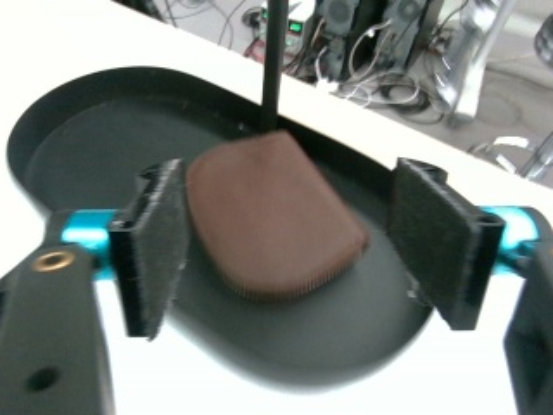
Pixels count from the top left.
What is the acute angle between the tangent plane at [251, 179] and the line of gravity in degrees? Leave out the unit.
90
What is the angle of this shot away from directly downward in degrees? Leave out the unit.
40
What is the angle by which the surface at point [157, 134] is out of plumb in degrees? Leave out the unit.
87
